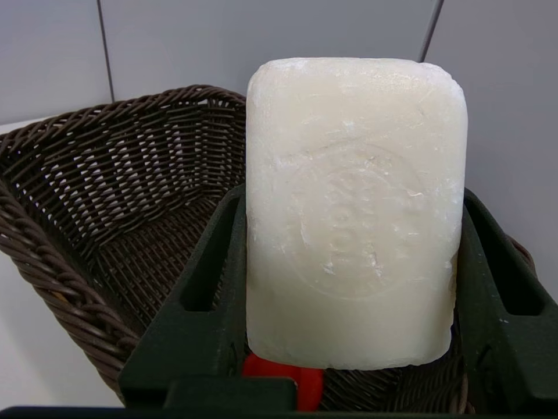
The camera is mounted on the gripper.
1. Confirm or deny: the soap is wider than 10 centimetres. Return a boolean.
false
2. The soap is how far from the camera?
10.3 centimetres
3. What is the length of the soap at its widest or tallest, whichever is longer?
8.9 centimetres
